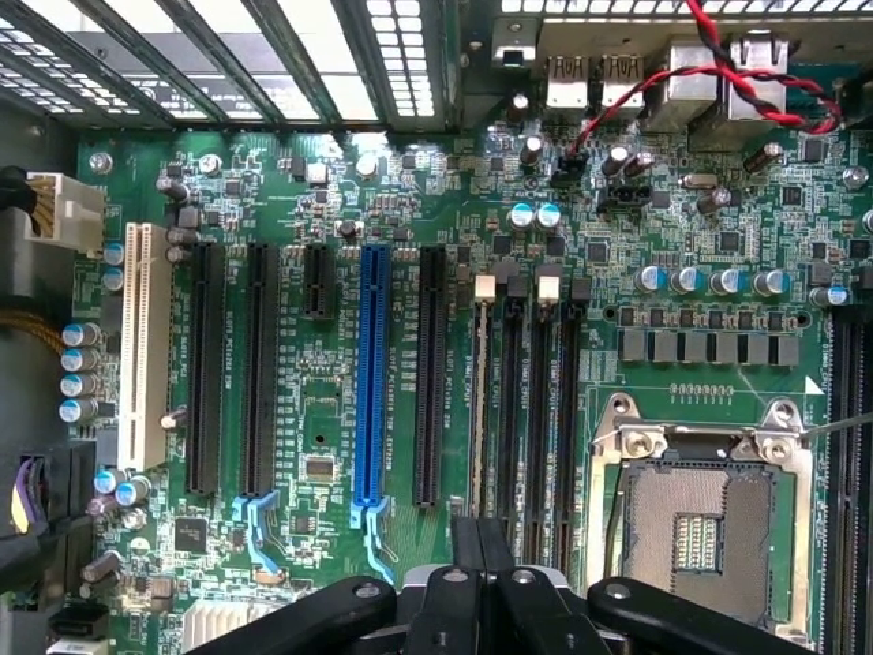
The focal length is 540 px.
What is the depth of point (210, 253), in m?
0.188
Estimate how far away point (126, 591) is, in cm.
19.8
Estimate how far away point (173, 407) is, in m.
0.198
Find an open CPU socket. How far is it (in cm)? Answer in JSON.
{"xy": [709, 534], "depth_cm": 18.7}
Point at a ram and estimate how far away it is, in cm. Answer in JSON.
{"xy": [482, 396], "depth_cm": 19.1}
